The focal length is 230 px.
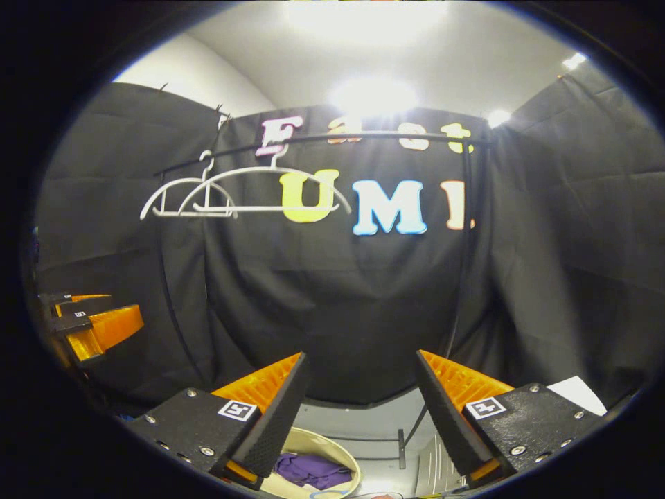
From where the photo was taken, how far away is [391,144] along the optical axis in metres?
1.053

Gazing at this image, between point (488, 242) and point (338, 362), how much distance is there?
105.4 cm

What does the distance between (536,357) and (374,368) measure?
2.783ft

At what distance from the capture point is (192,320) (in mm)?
1071

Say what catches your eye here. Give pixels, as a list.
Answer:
- purple clothes [312,470]
- laundry hamper [339,450]

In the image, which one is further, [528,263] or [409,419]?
[409,419]

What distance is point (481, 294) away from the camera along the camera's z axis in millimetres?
878

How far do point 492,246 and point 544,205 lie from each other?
1.157 feet

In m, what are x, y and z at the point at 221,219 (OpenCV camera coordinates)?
(-0.641, -0.195, 1.157)

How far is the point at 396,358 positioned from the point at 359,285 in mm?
527

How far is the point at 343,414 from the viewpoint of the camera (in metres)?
1.079

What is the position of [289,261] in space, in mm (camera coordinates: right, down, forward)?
(-209, 66, 1074)

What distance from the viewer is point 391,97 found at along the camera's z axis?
6.208 feet

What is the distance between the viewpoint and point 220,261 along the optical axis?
1.144 meters

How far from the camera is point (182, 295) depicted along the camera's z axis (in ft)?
3.364

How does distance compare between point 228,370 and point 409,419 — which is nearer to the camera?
point 409,419

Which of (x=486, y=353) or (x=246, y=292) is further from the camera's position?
(x=246, y=292)

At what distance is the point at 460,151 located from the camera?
971mm
